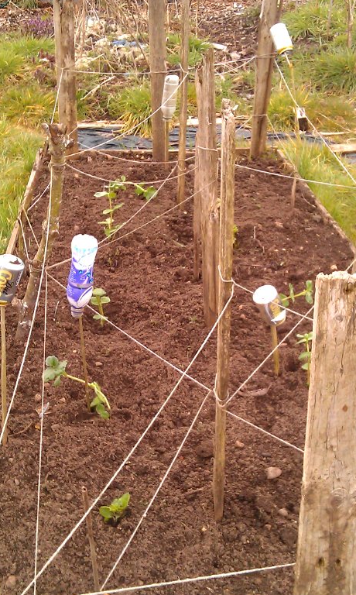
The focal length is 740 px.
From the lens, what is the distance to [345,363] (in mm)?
1231

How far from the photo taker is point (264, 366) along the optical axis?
292cm

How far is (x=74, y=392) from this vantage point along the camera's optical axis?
2804mm

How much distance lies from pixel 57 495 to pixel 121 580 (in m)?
0.39

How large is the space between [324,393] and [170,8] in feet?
24.4

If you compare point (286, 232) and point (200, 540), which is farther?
point (286, 232)

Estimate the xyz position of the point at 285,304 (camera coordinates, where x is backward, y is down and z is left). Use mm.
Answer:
(-3167, 28, -462)

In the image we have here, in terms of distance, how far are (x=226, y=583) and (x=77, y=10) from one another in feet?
20.0

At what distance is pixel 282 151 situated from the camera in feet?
15.1

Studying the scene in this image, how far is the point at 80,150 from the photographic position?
472cm

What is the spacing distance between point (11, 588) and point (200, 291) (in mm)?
1642

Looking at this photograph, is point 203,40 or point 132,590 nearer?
point 132,590

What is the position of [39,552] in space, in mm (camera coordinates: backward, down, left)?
(-2164, 752, 410)

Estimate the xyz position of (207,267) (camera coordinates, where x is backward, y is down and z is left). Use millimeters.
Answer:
(-2942, -118, -118)

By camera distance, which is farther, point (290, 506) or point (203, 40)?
point (203, 40)

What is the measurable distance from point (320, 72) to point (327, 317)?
18.5 feet

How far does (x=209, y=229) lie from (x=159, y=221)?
1.05 metres

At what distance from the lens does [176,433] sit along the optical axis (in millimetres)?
2588

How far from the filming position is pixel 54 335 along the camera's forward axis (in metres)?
3.08

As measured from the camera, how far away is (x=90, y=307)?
3294 mm

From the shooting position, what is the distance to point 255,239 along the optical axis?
12.2 ft

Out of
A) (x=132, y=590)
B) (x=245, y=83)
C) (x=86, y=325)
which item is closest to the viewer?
(x=132, y=590)

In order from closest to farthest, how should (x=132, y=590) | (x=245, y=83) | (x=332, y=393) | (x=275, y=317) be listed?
(x=332, y=393), (x=132, y=590), (x=275, y=317), (x=245, y=83)
